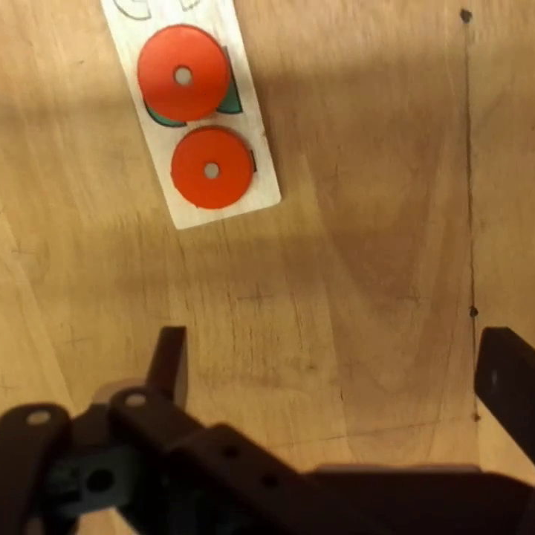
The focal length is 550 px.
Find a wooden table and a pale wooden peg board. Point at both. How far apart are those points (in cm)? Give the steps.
Wooden table: pixel (51, 186), depth ≈ 26.7 cm
Pale wooden peg board: pixel (235, 207), depth ≈ 25.8 cm
Difference in the image plane ≈ 9.1 cm
Depth difference = 26.7 − 25.8 = 0.9 cm
Straight-line distance = √(difference in the image plane² + depth difference²) = √(9.1² + 0.9²) = 9.1 cm
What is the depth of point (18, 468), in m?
0.09
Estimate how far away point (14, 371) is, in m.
0.31
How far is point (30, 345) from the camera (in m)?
0.30
